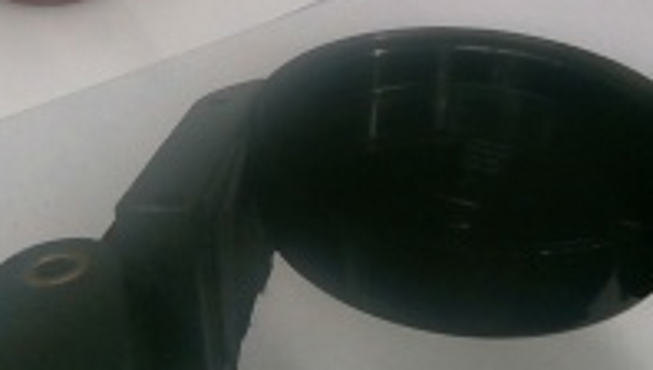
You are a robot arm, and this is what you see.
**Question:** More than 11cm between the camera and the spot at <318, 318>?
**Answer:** yes

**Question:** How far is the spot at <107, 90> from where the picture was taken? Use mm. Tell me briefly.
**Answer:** From the viewpoint of this photo, the spot at <107, 90> is 189mm away.

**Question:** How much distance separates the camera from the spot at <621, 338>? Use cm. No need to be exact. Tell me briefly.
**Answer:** The range from the camera to the spot at <621, 338> is 17cm.

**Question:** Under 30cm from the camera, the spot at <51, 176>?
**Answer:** yes

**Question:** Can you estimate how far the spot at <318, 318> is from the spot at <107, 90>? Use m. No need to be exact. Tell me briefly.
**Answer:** The spot at <107, 90> and the spot at <318, 318> are 0.08m apart.

